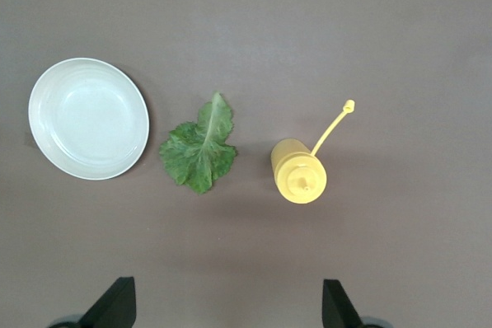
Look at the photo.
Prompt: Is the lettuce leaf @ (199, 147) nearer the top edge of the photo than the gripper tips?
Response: Yes.

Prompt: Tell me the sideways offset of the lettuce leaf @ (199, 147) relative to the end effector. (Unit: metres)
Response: 0.075 metres left.

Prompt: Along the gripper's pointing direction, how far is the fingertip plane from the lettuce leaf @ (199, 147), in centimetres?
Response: 38.0 centimetres.

